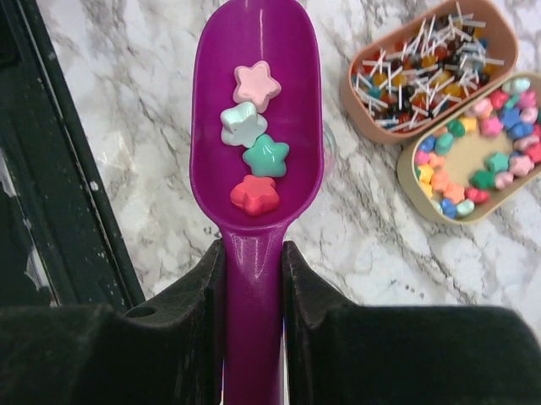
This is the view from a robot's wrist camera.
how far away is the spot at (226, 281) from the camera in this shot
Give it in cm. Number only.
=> 11.9
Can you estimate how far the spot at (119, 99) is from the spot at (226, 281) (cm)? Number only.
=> 31.2
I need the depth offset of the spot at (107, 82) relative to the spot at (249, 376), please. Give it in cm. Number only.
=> 22.8
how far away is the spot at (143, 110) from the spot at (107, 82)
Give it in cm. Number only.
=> 4.9
